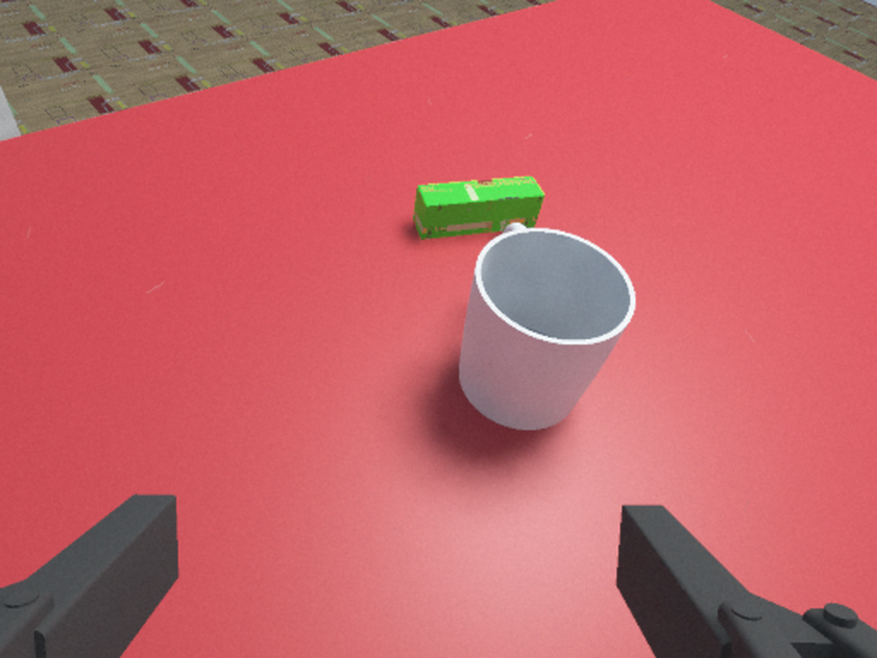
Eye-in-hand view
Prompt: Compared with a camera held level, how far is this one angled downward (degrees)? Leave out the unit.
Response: 48

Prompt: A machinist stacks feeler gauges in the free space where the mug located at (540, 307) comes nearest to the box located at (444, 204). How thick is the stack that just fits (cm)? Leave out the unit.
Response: 6

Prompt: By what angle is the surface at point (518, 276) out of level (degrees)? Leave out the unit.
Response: 87

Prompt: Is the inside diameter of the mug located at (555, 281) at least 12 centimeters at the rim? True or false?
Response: false

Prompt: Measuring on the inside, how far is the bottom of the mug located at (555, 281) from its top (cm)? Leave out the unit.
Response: 7

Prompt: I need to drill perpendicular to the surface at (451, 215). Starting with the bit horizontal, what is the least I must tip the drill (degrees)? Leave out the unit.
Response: 0

